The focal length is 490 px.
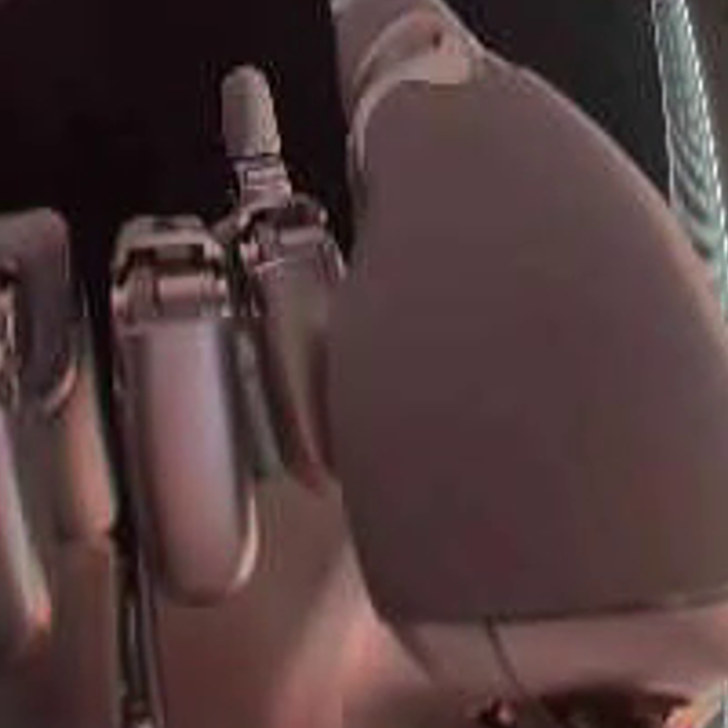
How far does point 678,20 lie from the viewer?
183.9 cm

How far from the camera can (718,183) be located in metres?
1.49

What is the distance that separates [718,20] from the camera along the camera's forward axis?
1684mm

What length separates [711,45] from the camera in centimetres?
169.0
